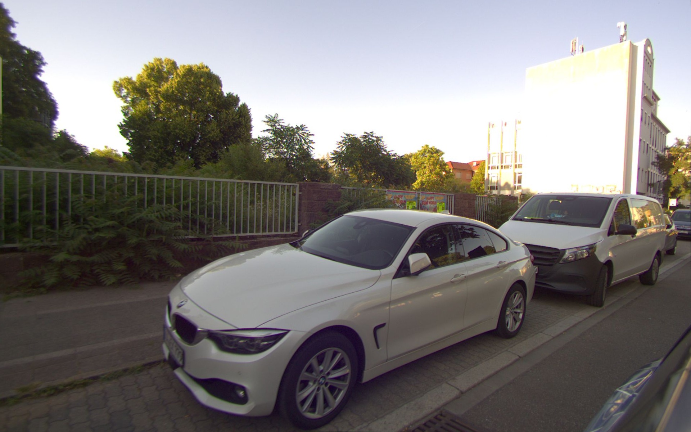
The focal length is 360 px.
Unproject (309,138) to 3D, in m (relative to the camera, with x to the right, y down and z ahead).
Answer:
(-2.11, -4.80, 24.09)

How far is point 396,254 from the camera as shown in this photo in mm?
5100

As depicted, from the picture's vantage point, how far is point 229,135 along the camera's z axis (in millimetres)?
47437

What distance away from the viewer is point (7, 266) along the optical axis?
4.82 metres

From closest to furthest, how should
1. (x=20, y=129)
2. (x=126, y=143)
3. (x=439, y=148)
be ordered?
(x=20, y=129) < (x=126, y=143) < (x=439, y=148)

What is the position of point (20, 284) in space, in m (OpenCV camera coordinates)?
(-4.40, 0.95, 4.90)

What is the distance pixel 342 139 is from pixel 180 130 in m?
29.0

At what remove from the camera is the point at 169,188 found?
20.7 feet

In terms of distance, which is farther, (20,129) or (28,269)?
(20,129)

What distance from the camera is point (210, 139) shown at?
4608 centimetres

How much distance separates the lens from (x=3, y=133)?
20.3 m

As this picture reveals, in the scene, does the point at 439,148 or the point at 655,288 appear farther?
the point at 439,148

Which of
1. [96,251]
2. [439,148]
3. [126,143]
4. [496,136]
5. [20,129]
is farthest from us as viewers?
[439,148]

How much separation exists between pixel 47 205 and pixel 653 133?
64940 mm

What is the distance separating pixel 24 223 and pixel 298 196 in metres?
4.65

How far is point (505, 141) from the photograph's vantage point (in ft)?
211

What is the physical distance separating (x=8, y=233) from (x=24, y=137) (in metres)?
20.3

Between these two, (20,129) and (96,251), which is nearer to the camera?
(96,251)

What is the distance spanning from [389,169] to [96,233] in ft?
59.8

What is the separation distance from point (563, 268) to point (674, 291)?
314 centimetres

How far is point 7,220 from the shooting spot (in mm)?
5051

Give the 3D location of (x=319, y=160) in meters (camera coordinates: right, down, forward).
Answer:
(-1.50, -3.47, 25.11)

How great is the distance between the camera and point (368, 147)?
22388mm
